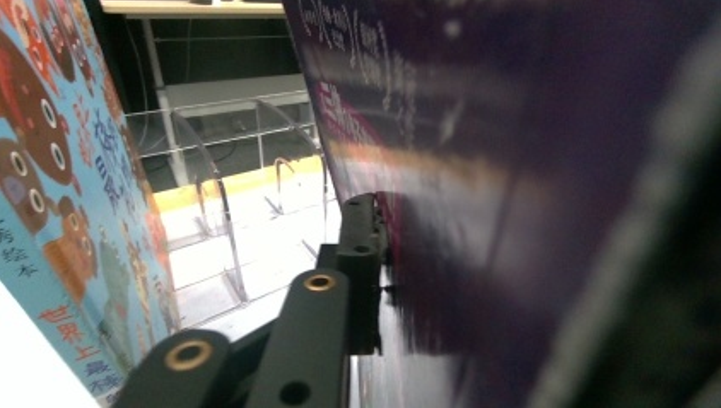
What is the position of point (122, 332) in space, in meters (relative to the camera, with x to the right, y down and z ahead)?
(-0.084, 0.045, 0.131)

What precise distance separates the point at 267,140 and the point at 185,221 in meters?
0.12

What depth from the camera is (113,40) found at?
52.11 inches

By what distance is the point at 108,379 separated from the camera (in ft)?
0.38

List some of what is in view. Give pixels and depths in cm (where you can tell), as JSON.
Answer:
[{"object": "tall colourful picture book", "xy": [57, 210], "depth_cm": 10.3}, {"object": "dark cover", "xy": [511, 169]}, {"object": "clear acrylic book stand", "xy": [229, 195]}]

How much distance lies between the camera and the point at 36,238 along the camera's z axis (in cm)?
8.6

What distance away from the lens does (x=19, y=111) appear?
9.8 centimetres

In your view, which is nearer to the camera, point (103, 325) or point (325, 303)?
point (325, 303)

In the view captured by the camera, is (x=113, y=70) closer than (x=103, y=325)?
No

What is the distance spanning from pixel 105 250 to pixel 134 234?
7.1 cm

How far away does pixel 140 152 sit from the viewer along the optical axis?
0.34m

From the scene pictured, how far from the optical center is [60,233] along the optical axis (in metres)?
0.10

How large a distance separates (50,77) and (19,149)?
0.06 m

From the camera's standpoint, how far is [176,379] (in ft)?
0.18

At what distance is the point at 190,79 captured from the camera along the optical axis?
69.89 inches

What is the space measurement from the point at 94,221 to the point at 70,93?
0.06m

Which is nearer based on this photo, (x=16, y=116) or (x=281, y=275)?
(x=16, y=116)

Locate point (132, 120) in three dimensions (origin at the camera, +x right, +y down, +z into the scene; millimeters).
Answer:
(-198, -73, 322)
